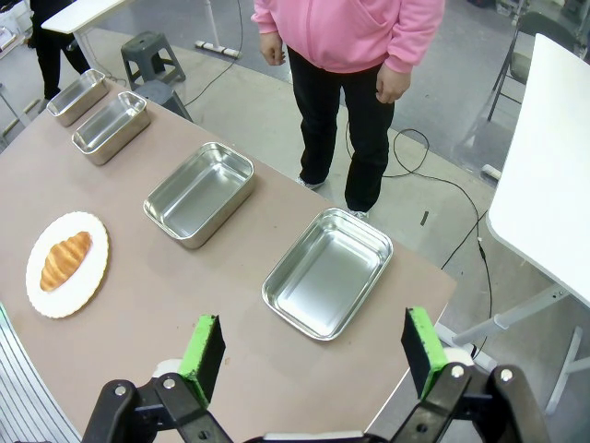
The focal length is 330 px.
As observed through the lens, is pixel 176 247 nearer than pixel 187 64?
Yes

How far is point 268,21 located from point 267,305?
83.0 cm

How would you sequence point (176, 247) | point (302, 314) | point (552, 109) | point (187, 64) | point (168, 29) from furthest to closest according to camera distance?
1. point (168, 29)
2. point (187, 64)
3. point (552, 109)
4. point (176, 247)
5. point (302, 314)

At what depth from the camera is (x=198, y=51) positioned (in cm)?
243.9

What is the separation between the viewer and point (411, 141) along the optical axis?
5.974 ft

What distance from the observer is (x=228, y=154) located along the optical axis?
587mm

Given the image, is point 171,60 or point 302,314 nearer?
point 302,314

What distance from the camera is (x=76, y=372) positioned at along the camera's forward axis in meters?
0.445

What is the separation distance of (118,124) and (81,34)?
0.859 metres

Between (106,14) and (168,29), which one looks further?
(168,29)

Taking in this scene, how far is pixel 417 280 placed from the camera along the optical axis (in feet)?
1.653

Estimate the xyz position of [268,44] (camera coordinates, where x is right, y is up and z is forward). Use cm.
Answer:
(-8.3, 56.9, 92.0)

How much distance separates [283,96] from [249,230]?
1.763m

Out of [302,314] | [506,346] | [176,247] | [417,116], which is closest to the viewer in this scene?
[302,314]

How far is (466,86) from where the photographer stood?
6.870 ft

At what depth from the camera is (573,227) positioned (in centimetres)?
53.8

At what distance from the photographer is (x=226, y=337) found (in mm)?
475

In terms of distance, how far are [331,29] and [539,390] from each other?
5.425 feet

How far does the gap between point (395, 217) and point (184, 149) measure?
1186mm

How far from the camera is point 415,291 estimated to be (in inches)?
19.52

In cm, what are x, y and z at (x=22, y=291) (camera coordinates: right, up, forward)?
(-57.2, -13.1, 51.8)

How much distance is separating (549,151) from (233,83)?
6.778 feet

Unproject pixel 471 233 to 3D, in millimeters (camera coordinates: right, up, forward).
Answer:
(891, -23, 1521)
